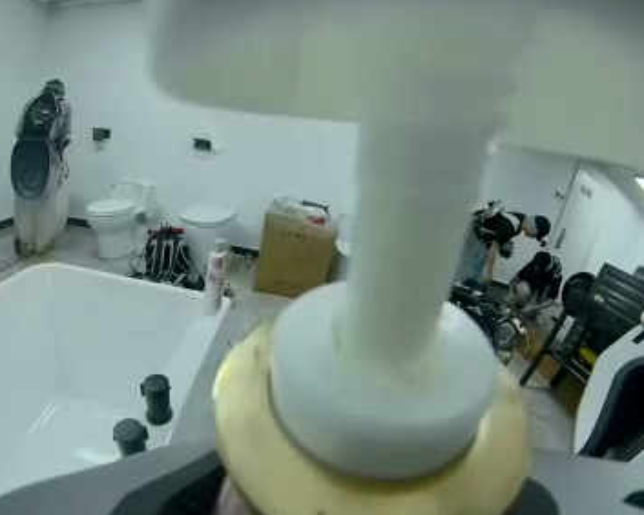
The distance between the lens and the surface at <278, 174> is 2.75 metres.
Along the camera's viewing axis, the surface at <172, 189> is 2.67 metres out.
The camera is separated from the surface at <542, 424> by 1.39 metres.
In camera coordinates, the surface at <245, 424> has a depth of 0.05 metres.
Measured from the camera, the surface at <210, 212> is 2.39 metres away.
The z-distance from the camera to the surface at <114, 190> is 2.33 metres.
